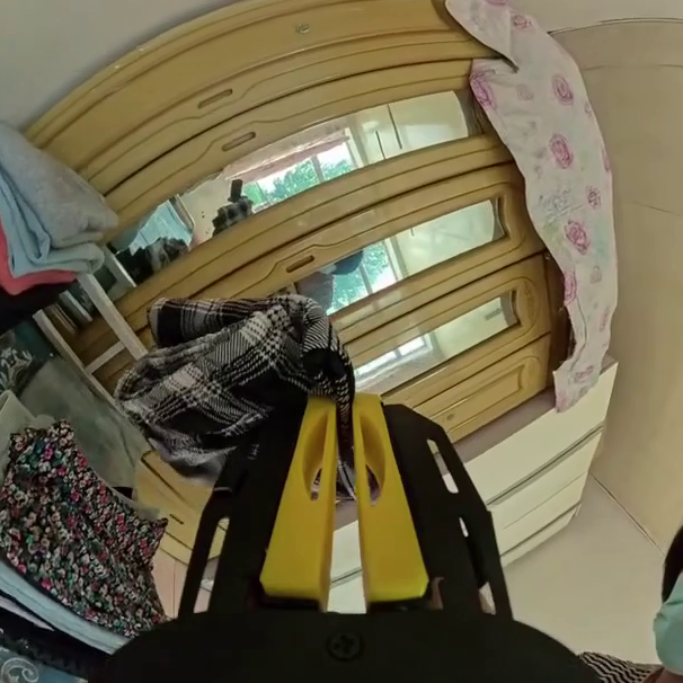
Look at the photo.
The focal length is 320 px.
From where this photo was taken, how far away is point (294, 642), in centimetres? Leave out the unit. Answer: 3.7
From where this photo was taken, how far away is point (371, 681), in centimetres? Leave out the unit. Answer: 3.1
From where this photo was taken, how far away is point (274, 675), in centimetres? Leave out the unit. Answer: 3.1
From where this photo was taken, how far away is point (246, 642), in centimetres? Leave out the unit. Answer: 3.7
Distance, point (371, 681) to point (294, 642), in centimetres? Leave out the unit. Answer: 1.5
